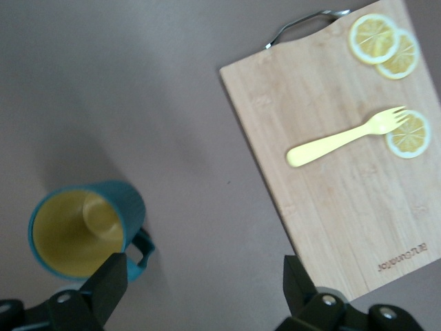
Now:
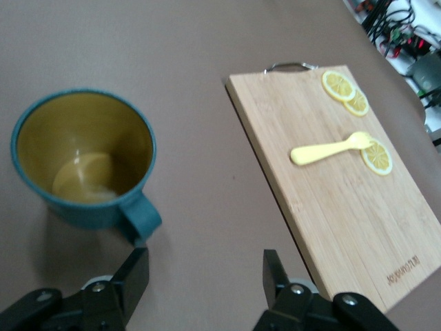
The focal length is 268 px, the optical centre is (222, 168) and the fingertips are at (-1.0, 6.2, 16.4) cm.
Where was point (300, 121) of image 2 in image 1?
[307, 108]
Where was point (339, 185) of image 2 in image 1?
[343, 180]
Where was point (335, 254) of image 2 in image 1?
[323, 249]
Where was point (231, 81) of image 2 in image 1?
[222, 75]
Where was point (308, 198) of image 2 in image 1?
[302, 199]
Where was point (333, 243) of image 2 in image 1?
[324, 239]
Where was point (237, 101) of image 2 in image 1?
[230, 98]
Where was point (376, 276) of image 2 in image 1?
[366, 265]
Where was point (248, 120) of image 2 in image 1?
[242, 121]
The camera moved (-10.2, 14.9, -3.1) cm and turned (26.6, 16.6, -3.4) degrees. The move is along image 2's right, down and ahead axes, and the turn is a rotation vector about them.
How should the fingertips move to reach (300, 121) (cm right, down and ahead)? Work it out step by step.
Same point in image 1: (307, 108)
Lens distortion: small
Without the rotation = (307, 108) rotated by (-26.6, -16.6, 3.4) degrees = (225, 238)
Disparity in y = 238 - 121 = 117 px
Pixels from centre = 238 - 168 = 70 px
Depth = (focal length * move down - pixels from centre * move ahead) / disparity = (268 * 14.9 - 70 * (-3.1)) / 117 = (3993.2 - (-217)) / 117 = 4210.2 / 117 = 36.0 cm
Right of the camera = (x - centre x) * depth / focal length = (300 - 222) * 36.0 / 268 = 10.5 cm
Down from the camera = (y - centre y) * depth / focal length = (121 - 168) * 36.0 / 268 = -6.3 cm
From the fingertips = (right, down, depth) - fingertips = (10.5, -6.3, 36.0) - (-1.0, 6.2, 16.4) = (11.5, -12.5, 19.6) cm
Between the fingers? no
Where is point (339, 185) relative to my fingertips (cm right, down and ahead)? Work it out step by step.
Same point in image 1: (343, 180)
Lens distortion: small
Without the rotation = (343, 180) rotated by (-26.6, -16.6, 3.4) degrees = (263, 317)
Disparity in y = 317 - 185 = 132 px
Pixels from centre = 317 - 168 = 149 px
Depth = (focal length * move down - pixels from centre * move ahead) / disparity = (268 * 14.9 - 149 * (-3.1)) / 132 = (3993.2 - (-461.9)) / 132 = 4455.1 / 132 = 33.8 cm
Right of the camera = (x - centre x) * depth / focal length = (339 - 222) * 33.8 / 268 = 14.8 cm
Down from the camera = (y - centre y) * depth / focal length = (185 - 168) * 33.8 / 268 = 2.1 cm
From the fingertips = (right, down, depth) - fingertips = (14.8, 2.1, 33.8) - (-1.0, 6.2, 16.4) = (15.8, -4.1, 17.4) cm
Between the fingers? no
